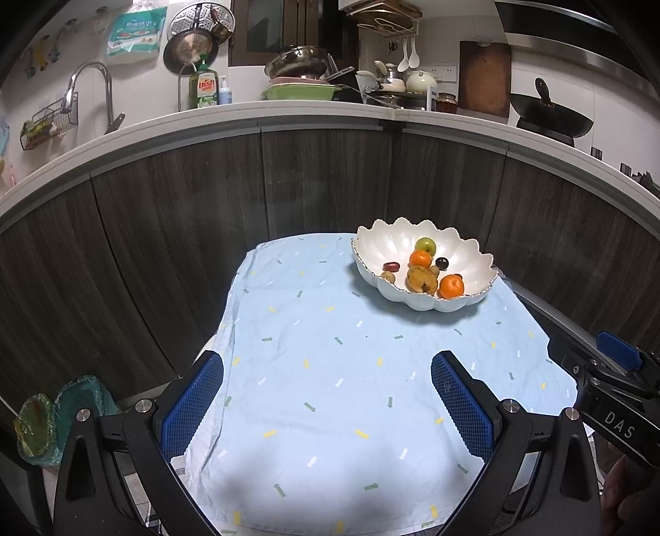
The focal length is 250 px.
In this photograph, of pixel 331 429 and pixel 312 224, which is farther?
pixel 312 224

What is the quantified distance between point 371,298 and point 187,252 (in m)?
0.426

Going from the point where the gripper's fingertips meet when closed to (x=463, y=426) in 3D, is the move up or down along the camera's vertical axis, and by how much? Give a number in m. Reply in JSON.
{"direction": "down", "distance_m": 0.020}

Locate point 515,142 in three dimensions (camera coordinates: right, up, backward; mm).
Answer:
(430, 312, -389)

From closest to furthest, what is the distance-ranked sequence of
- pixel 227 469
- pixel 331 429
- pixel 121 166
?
1. pixel 227 469
2. pixel 331 429
3. pixel 121 166

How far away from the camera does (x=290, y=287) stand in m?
0.445

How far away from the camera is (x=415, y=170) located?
69.1cm

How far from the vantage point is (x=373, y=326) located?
14.74 inches

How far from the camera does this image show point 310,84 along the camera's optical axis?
27.89 inches

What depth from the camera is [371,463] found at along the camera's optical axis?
204 millimetres

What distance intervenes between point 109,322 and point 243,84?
3.216 feet

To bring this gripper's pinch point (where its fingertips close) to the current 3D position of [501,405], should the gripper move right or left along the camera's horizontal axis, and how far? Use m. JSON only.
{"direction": "right", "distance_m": 0.061}

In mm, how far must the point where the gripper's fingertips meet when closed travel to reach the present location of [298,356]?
209

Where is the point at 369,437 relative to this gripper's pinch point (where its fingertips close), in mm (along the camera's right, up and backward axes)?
(47, -134, -100)

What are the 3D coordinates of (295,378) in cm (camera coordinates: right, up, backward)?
(-3.9, -12.2, -29.7)

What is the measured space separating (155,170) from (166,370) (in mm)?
569

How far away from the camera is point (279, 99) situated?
0.761 m

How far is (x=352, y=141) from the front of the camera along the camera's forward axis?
2.095ft

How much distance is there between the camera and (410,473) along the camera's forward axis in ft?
0.623

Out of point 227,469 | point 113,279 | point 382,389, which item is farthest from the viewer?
point 113,279

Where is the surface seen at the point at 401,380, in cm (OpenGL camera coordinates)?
(9.6, -12.7, -29.2)

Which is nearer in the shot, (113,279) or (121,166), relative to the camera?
(121,166)

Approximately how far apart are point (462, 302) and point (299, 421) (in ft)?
0.906

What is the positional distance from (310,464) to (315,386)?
0.101 meters

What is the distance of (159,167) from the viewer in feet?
1.306

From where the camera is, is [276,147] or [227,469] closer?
[227,469]

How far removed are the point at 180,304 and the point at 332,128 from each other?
0.608 m
